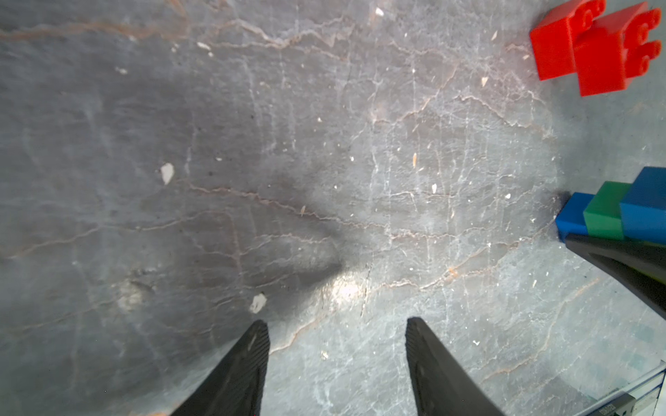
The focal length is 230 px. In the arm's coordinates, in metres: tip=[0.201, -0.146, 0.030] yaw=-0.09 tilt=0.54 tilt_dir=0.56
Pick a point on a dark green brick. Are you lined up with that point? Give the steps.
Dark green brick: pixel (602, 215)
Where the gripper would land: (317, 307)
Error right in the picture ≈ 0.212 m
Error up in the picture ≈ 0.029 m
Picture right, in the arm's axes = (cos(yaw), sin(yaw)) = (cos(-0.09), sin(-0.09)) = (0.996, -0.090)
Picture up, in the arm's axes = (-sin(yaw), cos(yaw)) = (0.090, 0.996)
Move = error right · picture right + error up · picture up = 0.212 · (0.996, -0.090) + 0.029 · (0.090, 0.996) = (0.214, 0.010) m
Target = tip + move = (0.201, -0.146) + (0.214, 0.010) = (0.415, -0.136) m
Distance to move = √(0.214² + 0.010²) = 0.214 m
Lined up (within 0.02 m)? 0.214 ≥ 0.02, so no
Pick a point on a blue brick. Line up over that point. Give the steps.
Blue brick: pixel (570, 221)
Where the gripper would land: (317, 307)
Error right in the picture ≈ 0.216 m
Error up in the picture ≈ 0.020 m
Picture right, in the arm's axes = (cos(yaw), sin(yaw)) = (cos(-0.09), sin(-0.09)) = (0.996, -0.090)
Picture up, in the arm's axes = (-sin(yaw), cos(yaw)) = (0.090, 0.996)
Move = error right · picture right + error up · picture up = 0.216 · (0.996, -0.090) + 0.020 · (0.090, 0.996) = (0.217, 0.000) m
Target = tip + move = (0.201, -0.146) + (0.217, 0.000) = (0.418, -0.146) m
Distance to move = √(0.217² + 0.000²) = 0.217 m
Already lined up (within 0.02 m)? 0.217 ≥ 0.02, so no
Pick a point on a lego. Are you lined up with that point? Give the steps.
Lego: pixel (600, 44)
Where the gripper would land: (317, 307)
Error right in the picture ≈ 0.156 m
Error up in the picture ≈ 0.126 m
Picture right, in the arm's axes = (cos(yaw), sin(yaw)) = (cos(-0.09), sin(-0.09)) = (0.996, -0.090)
Picture up, in the arm's axes = (-sin(yaw), cos(yaw)) = (0.090, 0.996)
Move = error right · picture right + error up · picture up = 0.156 · (0.996, -0.090) + 0.126 · (0.090, 0.996) = (0.167, 0.111) m
Target = tip + move = (0.201, -0.146) + (0.167, 0.111) = (0.368, -0.035) m
Distance to move = √(0.167² + 0.111²) = 0.201 m
Lined up (within 0.02 m)? 0.201 ≥ 0.02, so no
